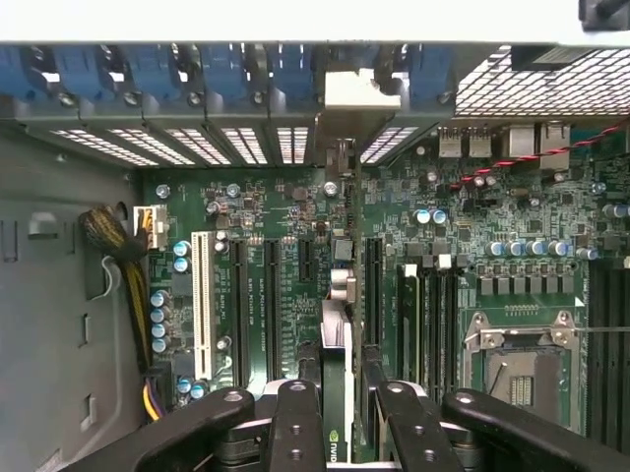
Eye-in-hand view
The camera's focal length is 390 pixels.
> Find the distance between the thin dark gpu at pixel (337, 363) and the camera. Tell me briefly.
Along the camera's viewing axis, the thin dark gpu at pixel (337, 363) is 133 millimetres out.
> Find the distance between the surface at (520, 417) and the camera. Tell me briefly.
Along the camera's viewing axis, the surface at (520, 417) is 91 millimetres out.
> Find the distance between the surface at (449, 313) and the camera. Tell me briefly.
Along the camera's viewing axis, the surface at (449, 313) is 237 millimetres out.
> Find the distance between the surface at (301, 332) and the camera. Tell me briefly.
Along the camera's viewing axis, the surface at (301, 332) is 237 millimetres out.
